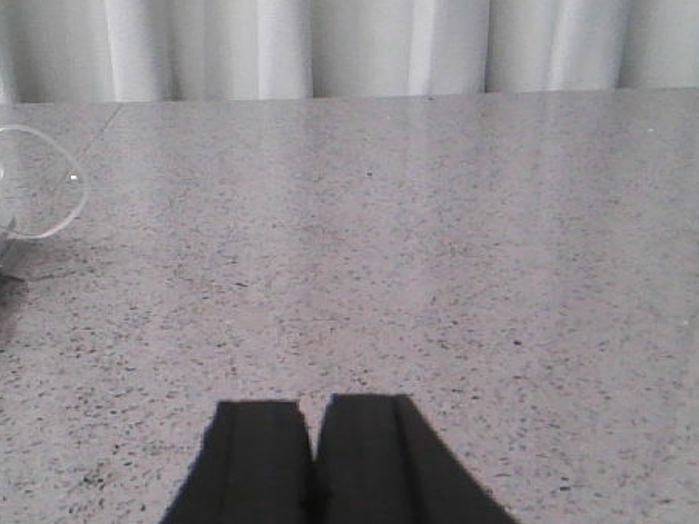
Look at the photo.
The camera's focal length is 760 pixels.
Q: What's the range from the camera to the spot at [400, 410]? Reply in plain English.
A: Around 10.2cm.
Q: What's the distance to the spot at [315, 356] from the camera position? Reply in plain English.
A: I'd estimate 29.9cm.
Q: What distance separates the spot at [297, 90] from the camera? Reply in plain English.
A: Approximately 68.1cm.
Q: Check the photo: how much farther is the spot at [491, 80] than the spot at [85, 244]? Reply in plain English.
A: About 31.3cm.
